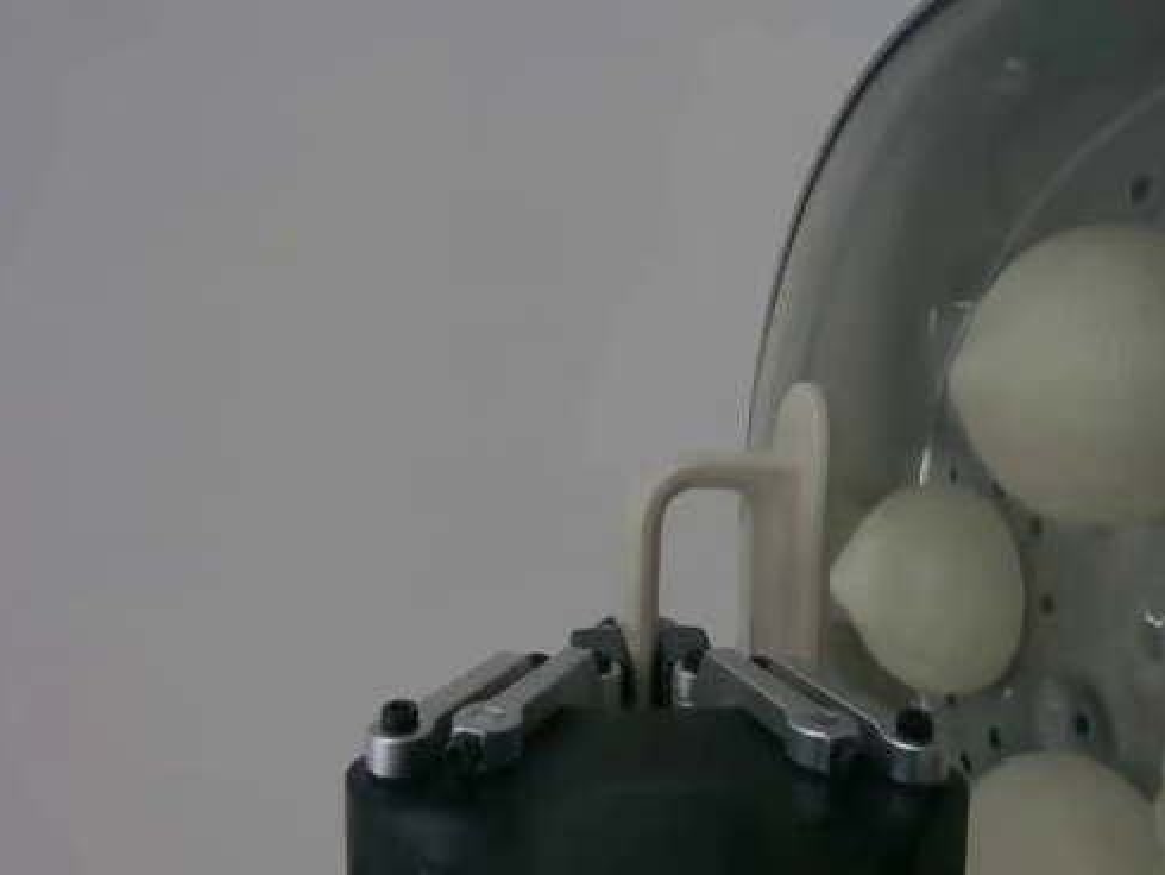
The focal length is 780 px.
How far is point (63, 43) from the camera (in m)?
0.439
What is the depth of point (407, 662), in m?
0.478
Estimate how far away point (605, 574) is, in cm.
48.7
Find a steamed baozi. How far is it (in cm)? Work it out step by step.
Position in the image: (1106, 374)
Endpoints: (1089, 225), (1119, 524)
Size in pixels = √((1119 − 1089)² + (524 − 225)²) = 301 px
True size ≈ 7.5 cm
Distance = focal length × true size ÷ size in pixels = 780 × 7.5 ÷ 301 = 19.4 cm
